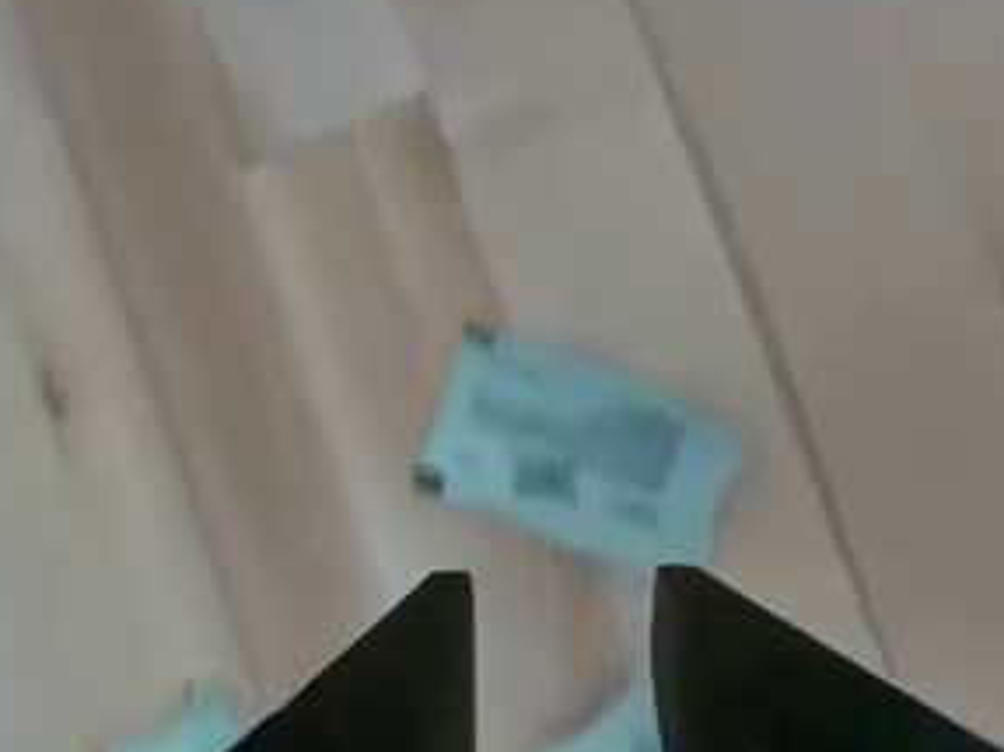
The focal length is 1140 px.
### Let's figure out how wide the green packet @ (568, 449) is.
3.5 centimeters

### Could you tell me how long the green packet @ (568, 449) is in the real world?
5.7 centimeters

